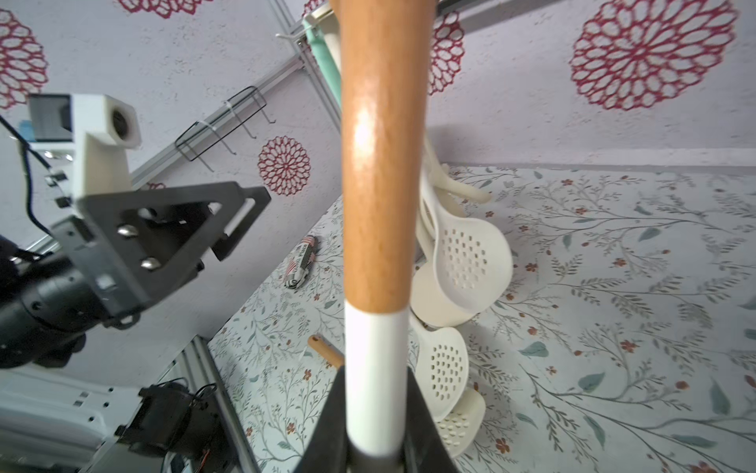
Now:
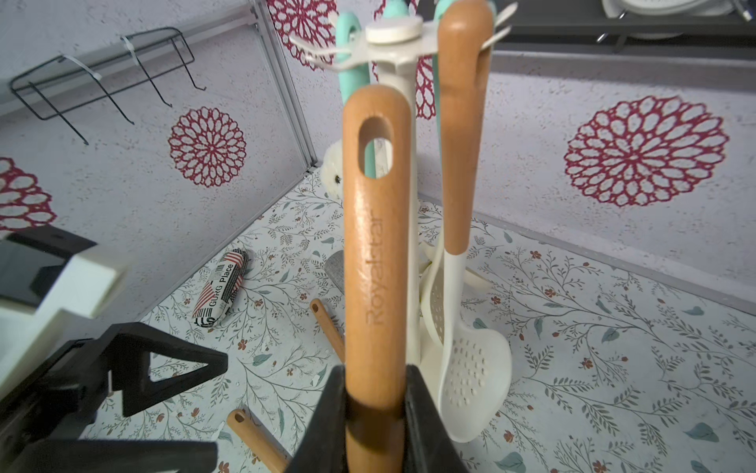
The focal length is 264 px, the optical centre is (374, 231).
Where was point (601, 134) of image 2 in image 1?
[597, 42]
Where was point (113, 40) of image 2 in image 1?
[220, 105]
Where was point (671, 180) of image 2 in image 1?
[692, 58]
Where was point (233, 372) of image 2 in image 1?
[311, 315]
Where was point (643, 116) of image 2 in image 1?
[630, 8]
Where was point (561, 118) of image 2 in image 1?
[554, 42]
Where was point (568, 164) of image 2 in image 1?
[578, 84]
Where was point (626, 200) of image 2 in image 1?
[653, 98]
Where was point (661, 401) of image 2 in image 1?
[709, 281]
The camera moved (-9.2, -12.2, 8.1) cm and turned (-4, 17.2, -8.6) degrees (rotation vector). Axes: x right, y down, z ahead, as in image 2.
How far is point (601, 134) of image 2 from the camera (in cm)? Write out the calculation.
In image 1: (597, 42)
Lens distortion: small, but non-square pixels can throw off triangulation
Depth by eye ≈ 40.1 cm
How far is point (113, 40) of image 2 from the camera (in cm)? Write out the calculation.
In image 1: (220, 105)
Lens distortion: small, but non-square pixels can throw off triangulation
Depth by eye ≈ 44.1 cm
